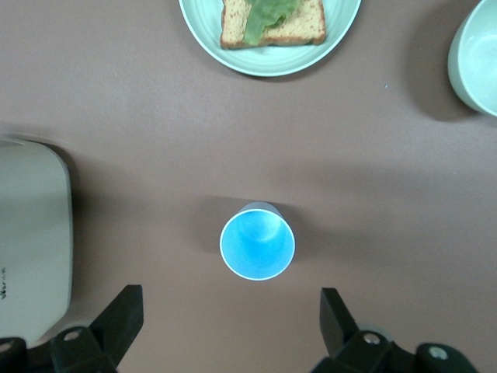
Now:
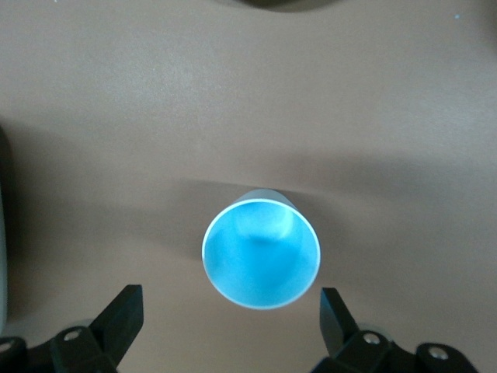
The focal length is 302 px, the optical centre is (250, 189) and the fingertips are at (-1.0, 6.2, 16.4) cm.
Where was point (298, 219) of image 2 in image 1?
[282, 223]
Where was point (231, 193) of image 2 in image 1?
[236, 205]
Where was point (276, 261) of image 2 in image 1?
[268, 251]
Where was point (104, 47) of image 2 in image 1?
[149, 104]
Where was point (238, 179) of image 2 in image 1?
[241, 194]
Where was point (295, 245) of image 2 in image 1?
[280, 240]
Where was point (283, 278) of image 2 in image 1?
[273, 262]
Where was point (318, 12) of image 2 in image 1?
[294, 82]
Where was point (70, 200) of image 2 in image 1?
[119, 210]
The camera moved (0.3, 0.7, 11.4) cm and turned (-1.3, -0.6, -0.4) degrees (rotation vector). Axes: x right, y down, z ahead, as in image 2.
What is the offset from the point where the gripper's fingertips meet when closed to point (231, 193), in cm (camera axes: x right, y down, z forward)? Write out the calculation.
Match in image 1: (236, 205)
Lens distortion: small
Without the rotation = (236, 205) rotated by (1.3, 0.6, 0.4) degrees = (239, 198)
Parallax in x = 239 - 231 = 8 px, too small to triangulate
Depth: about 27.5 cm
Right of the camera = (x - centre x) * depth / focal length = (231 - 250) * 27.5 / 302 = -1.7 cm
Down from the camera = (y - centre y) * depth / focal length = (193 - 189) * 27.5 / 302 = 0.4 cm
Offset = (right, down, depth) - fingertips = (-1.7, 0.4, 27.5) - (-1.0, 6.2, 16.4) = (-0.7, -5.8, 11.1) cm
Between the fingers? no
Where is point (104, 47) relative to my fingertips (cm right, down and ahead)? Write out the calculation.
Match in image 1: (149, 104)
Lens distortion: small
Without the rotation = (149, 104) rotated by (1.3, 0.6, 0.4) degrees = (152, 96)
Parallax in y = 96 - 47 = 49 px
Pixels from centre = 96 - 189 = -93 px
Depth = (focal length * move down - pixels from centre * move ahead) / parallax = (302 * 0.7 - (-93) * 11.4) / 49 = (211.4 - (-1060.2)) / 49 = 1271.6 / 49 = 26.0 cm
Right of the camera: about -12.7 cm
Down from the camera: about -12.4 cm
Offset = (right, down, depth) - fingertips = (-12.7, -12.4, 26.0) - (-1.0, 6.2, 16.4) = (-11.7, -18.6, 9.6) cm
Between the fingers? no
